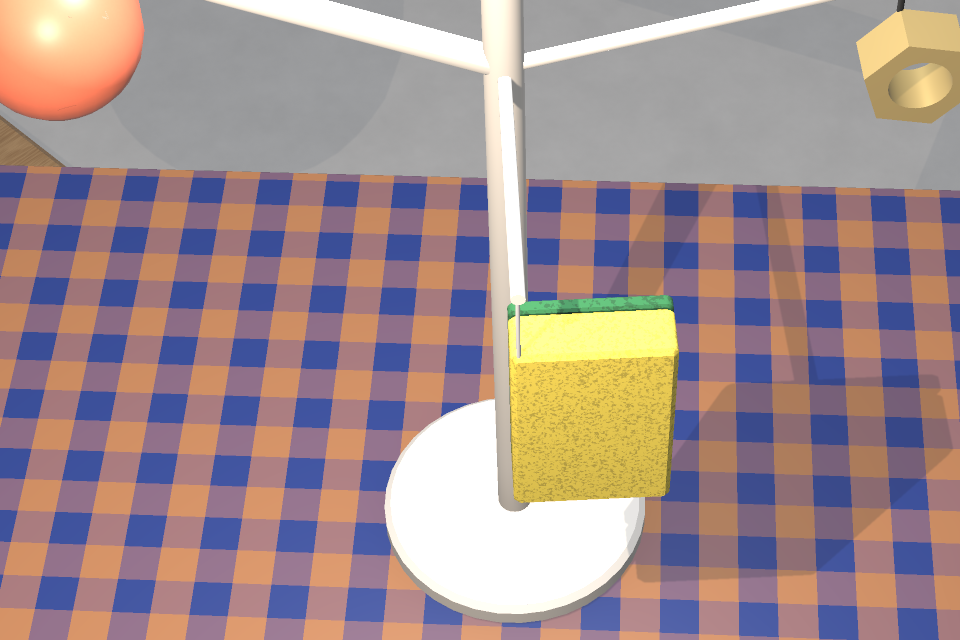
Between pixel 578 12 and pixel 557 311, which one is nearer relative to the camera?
pixel 557 311

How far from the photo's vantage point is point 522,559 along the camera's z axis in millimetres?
1071

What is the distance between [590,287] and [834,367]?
0.442 feet

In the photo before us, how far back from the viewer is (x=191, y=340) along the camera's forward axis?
1176mm

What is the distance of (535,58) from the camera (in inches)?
33.76

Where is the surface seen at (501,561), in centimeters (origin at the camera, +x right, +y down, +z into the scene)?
(1.0, 11.4, 107.0)

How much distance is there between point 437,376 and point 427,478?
0.243 ft

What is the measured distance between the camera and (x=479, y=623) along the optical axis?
41.95 inches

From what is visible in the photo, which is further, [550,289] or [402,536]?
[550,289]

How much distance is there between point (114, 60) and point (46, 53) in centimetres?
2.6

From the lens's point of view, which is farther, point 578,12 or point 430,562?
point 578,12

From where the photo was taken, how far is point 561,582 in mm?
1062

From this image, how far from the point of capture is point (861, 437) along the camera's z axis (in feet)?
3.696

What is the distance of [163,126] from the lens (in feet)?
8.408

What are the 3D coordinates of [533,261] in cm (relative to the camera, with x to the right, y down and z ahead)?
(2.8, -3.1, 120.3)

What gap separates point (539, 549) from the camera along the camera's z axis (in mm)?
1074

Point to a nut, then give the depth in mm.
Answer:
[904, 50], 836 mm

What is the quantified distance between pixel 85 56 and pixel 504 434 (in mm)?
309
